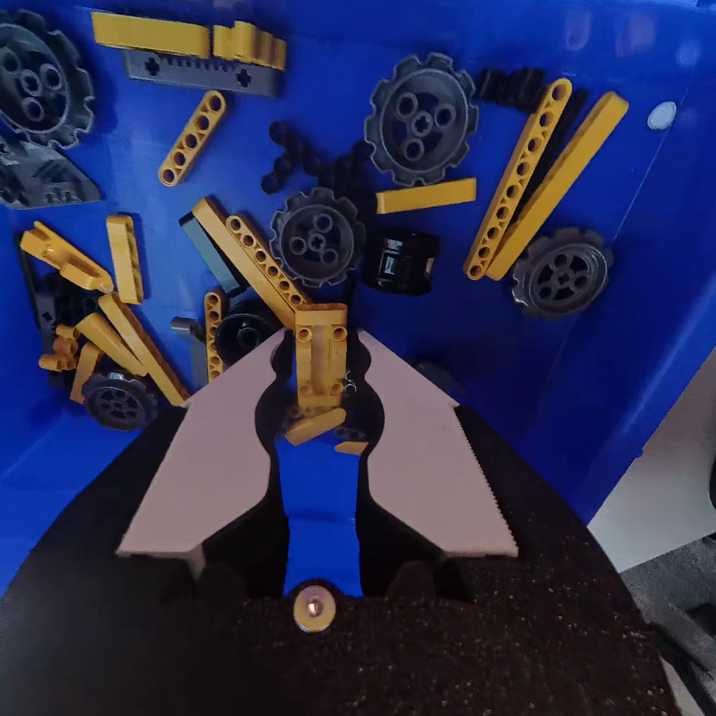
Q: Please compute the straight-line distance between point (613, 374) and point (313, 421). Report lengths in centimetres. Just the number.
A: 13.8
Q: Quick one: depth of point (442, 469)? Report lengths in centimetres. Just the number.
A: 8.0
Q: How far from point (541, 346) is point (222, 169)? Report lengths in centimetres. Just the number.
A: 16.8
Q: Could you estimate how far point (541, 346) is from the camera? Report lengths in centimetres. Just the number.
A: 19.4
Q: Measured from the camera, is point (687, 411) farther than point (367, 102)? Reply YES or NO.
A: YES.
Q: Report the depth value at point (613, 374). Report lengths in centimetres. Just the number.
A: 16.5
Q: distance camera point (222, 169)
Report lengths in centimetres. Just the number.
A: 15.2
